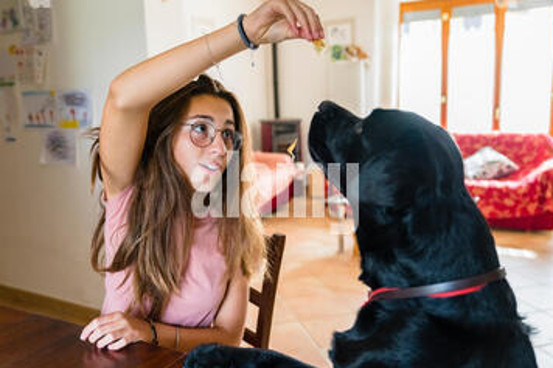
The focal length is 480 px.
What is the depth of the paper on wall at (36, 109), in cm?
273.0
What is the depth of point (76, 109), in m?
2.570
